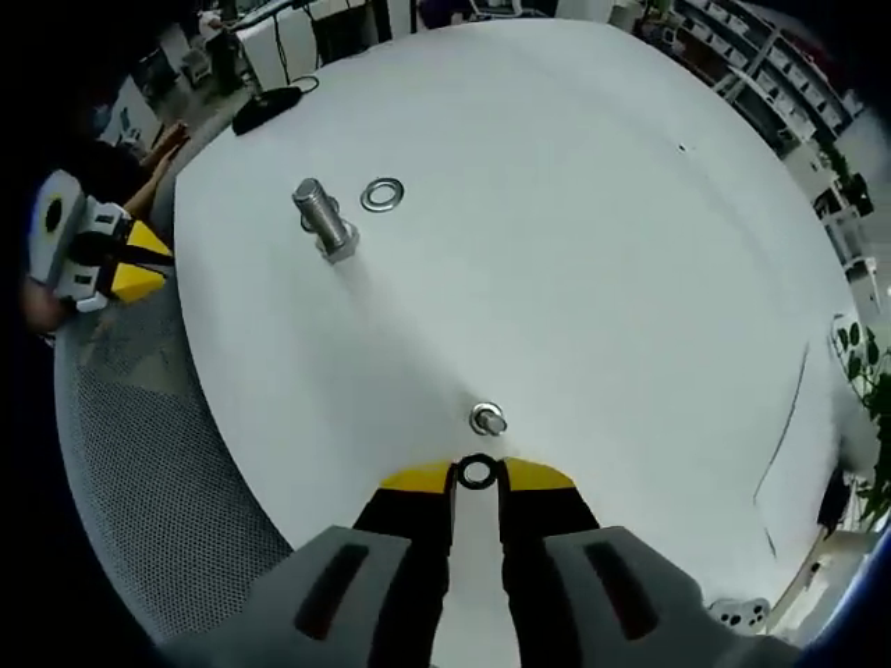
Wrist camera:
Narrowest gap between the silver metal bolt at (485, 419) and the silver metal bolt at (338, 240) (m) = 0.14
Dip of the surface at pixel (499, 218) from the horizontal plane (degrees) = 0
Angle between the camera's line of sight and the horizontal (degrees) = 76
